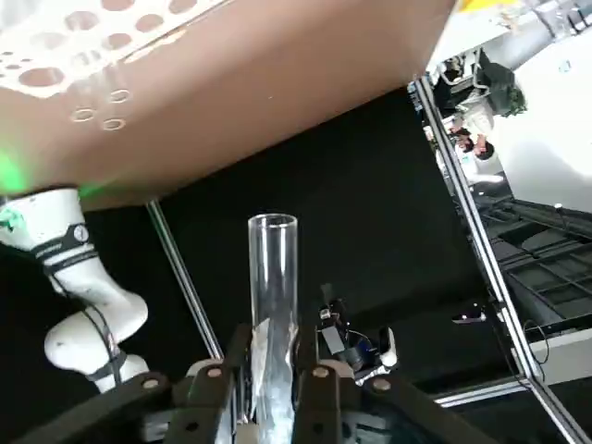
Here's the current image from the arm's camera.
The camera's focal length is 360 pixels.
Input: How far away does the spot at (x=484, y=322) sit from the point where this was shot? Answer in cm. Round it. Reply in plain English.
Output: The distance from the camera to the spot at (x=484, y=322) is 130 cm.
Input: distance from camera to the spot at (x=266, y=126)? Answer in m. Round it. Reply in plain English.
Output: Relative to the camera, the spot at (x=266, y=126) sits at a depth of 1.07 m.
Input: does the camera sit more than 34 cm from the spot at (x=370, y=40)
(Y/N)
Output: Y
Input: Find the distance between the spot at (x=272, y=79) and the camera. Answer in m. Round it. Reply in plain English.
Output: The camera sees the spot at (x=272, y=79) at a depth of 0.72 m.
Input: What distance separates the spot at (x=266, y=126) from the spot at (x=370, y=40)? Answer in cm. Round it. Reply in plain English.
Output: The distance from the spot at (x=266, y=126) to the spot at (x=370, y=40) is 43 cm.
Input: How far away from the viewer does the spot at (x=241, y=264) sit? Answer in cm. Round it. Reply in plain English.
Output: In this image, the depth of the spot at (x=241, y=264) is roughly 149 cm.
